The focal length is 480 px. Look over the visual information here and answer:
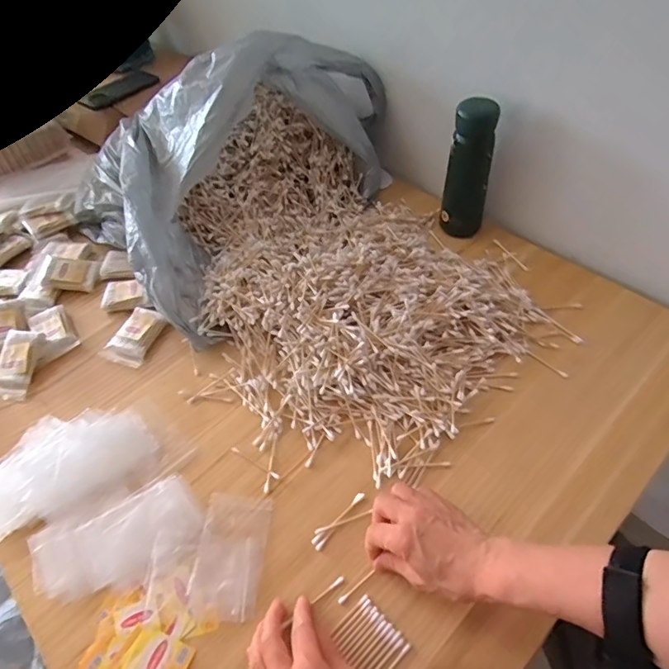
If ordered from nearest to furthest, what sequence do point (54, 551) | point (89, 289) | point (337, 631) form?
point (337, 631) < point (54, 551) < point (89, 289)

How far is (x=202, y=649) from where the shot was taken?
0.424m

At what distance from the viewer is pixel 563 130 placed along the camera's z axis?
1.824 feet

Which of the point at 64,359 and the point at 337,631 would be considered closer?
the point at 337,631

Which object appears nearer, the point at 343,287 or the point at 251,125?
the point at 343,287

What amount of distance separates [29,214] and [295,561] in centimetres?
69.7

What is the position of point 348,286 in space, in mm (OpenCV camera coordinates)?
(17, -60, 595)

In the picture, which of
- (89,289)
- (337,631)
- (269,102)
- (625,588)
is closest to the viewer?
(625,588)

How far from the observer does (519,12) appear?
1.684 feet

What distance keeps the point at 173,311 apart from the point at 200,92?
32.6 centimetres

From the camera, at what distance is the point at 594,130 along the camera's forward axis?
1.712 feet

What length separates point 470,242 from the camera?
671mm

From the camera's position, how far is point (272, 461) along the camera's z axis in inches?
20.68

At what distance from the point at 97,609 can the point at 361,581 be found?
0.251 metres

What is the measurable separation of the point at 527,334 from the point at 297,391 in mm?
287

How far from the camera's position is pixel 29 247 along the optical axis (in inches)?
30.46

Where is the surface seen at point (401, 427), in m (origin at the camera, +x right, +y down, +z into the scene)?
(0.075, 0.103, 0.533)

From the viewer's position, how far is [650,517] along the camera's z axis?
81.7 centimetres

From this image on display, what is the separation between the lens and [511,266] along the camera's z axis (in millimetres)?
648

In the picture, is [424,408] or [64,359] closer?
[424,408]

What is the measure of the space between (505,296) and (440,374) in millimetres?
139

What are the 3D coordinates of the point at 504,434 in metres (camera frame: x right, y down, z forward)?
(0.184, 0.108, 0.519)

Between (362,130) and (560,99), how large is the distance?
283 mm
